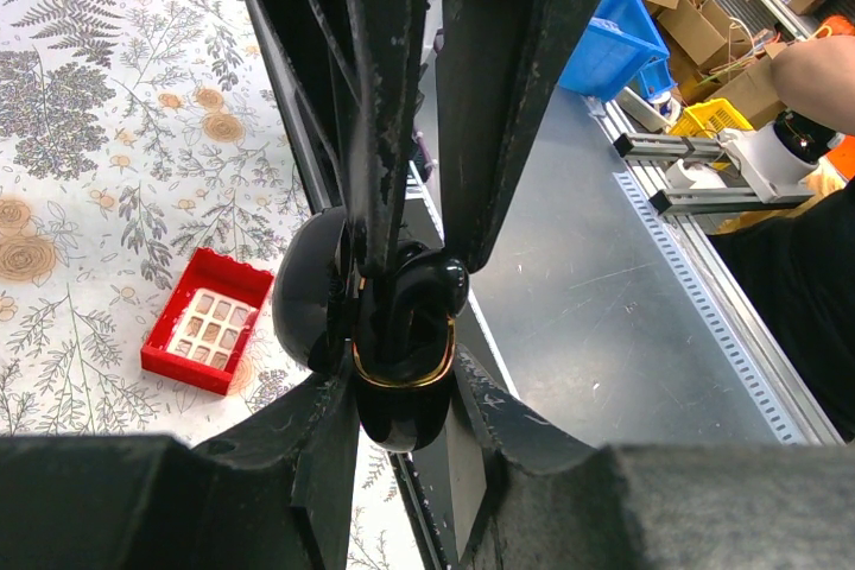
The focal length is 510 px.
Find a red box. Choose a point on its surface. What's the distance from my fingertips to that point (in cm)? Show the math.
Where the fingertips would meet: pixel (402, 355), depth ≈ 14.9 cm
Red box: pixel (213, 272), depth ≈ 41.4 cm
Ahead = object depth − fingertip depth = 41.4 − 14.9 = 26.5 cm
Right of the fingertips ≈ -15.8 cm
Down from the fingertips ≈ -3.3 cm
Straight-line distance = √(ahead² + right² + down²) = √(26.5² + (-15.8)² + (-3.3)²) = 31.0 cm
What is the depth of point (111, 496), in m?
0.03
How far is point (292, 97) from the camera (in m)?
0.57
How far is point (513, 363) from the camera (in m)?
0.50
